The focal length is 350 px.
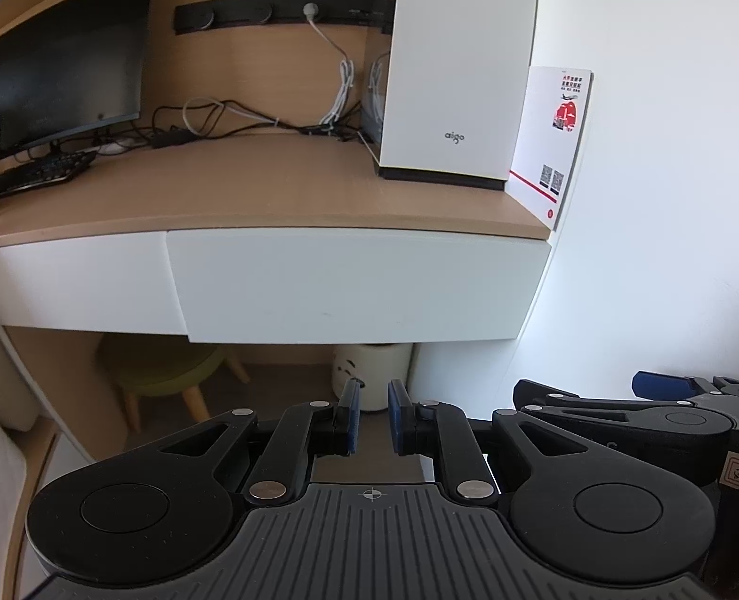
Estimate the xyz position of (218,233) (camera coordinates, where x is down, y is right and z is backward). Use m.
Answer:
(-0.074, -0.167, -0.358)

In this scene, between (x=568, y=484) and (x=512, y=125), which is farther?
(x=512, y=125)

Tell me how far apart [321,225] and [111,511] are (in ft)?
1.091

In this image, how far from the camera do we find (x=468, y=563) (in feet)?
0.134

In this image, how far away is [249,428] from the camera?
0.279ft

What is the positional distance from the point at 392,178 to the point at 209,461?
0.428 meters

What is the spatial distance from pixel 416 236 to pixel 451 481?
31.0 cm

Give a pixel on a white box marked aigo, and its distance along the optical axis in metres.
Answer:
(457,86), 0.367 metres

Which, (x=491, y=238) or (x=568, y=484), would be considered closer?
(x=568, y=484)

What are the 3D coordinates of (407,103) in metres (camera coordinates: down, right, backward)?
(-0.245, 0.046, -0.386)

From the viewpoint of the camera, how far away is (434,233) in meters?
0.352

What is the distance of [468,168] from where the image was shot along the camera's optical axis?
0.427 metres

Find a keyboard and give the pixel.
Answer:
[41, 173]

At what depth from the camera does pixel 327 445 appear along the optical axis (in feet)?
0.315

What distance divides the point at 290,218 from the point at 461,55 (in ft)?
0.944

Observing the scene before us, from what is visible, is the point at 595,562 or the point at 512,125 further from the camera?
the point at 512,125

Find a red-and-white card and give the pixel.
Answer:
(554, 143)

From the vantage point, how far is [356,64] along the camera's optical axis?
598 mm

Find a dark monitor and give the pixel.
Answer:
(64, 68)

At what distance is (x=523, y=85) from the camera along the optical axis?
1.167 feet

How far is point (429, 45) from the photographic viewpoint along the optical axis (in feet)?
1.106
